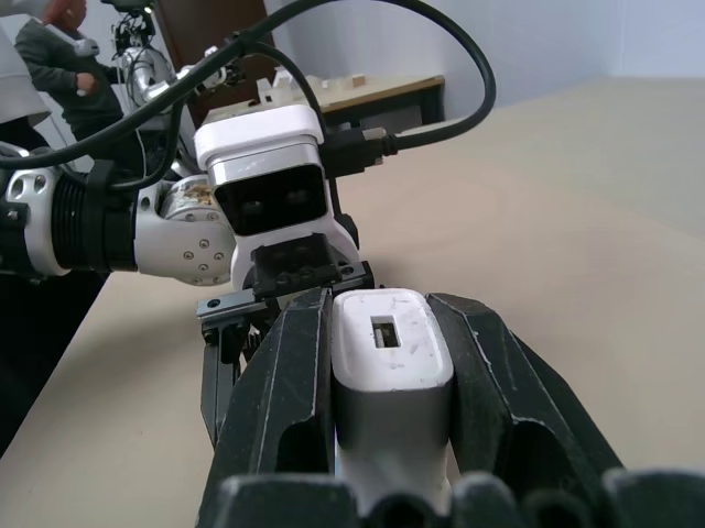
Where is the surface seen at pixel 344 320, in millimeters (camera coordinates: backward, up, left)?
(-88, -12, 1)

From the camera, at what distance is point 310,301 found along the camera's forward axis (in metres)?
0.09

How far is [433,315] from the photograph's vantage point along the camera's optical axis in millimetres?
90

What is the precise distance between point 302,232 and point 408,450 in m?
0.13

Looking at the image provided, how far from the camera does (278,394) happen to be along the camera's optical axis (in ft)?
0.20

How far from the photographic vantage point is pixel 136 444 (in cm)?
20.8

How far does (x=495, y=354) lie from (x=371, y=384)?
0.069 feet

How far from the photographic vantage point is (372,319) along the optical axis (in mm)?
89

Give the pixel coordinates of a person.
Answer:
(54, 43)

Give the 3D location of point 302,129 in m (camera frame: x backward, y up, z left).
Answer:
(-0.159, 0.049, 0.016)

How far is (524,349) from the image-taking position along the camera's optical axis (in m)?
0.07

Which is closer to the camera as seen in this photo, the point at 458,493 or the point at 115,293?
the point at 458,493

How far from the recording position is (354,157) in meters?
0.18

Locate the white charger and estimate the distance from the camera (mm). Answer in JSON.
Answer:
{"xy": [388, 363], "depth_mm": 78}

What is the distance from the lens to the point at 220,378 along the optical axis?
6.27 inches

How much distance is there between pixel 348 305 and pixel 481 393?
0.04m

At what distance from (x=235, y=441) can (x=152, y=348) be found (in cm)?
25.7

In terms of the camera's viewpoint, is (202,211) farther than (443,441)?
Yes

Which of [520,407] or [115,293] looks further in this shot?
[115,293]
